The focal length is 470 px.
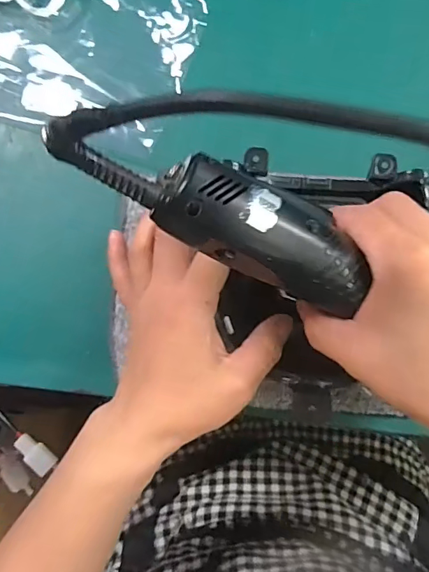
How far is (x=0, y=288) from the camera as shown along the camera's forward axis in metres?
0.354

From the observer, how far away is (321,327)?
0.747 feet

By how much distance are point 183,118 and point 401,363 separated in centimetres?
23.4

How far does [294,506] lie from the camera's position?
1.378ft

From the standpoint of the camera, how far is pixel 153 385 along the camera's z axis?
244mm

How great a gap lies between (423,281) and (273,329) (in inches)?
3.94

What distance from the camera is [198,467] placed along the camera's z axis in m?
0.505

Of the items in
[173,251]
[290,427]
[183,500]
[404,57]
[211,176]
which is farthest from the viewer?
[290,427]

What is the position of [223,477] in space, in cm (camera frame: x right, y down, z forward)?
(1.0, 18.0, 46.1)

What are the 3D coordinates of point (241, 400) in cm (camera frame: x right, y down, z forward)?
(1.5, 5.9, 24.9)

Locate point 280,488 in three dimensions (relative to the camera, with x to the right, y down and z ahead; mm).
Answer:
(62, 188, 451)

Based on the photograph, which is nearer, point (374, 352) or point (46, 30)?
point (374, 352)

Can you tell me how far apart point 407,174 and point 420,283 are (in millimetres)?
113

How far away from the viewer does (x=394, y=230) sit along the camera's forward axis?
0.197 meters

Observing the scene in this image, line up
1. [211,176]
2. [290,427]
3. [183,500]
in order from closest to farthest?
[211,176]
[183,500]
[290,427]

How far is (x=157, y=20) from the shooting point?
0.348 meters

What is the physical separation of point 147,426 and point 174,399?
1.9cm

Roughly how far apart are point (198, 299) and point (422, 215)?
4.56 inches

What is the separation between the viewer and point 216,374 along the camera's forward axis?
0.244 metres

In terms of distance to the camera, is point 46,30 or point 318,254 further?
point 46,30

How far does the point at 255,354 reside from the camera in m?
0.256

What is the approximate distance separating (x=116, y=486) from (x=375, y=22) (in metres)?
0.360

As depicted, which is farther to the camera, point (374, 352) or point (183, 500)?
point (183, 500)
